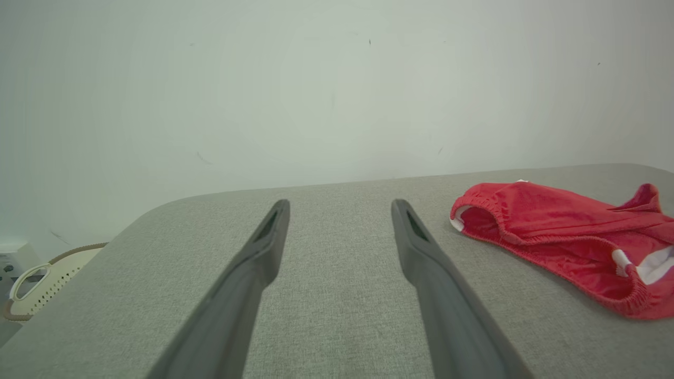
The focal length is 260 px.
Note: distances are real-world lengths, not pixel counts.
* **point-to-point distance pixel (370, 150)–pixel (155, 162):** 0.489 meters
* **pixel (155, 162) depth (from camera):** 0.575 meters
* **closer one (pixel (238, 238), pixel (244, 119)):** pixel (238, 238)
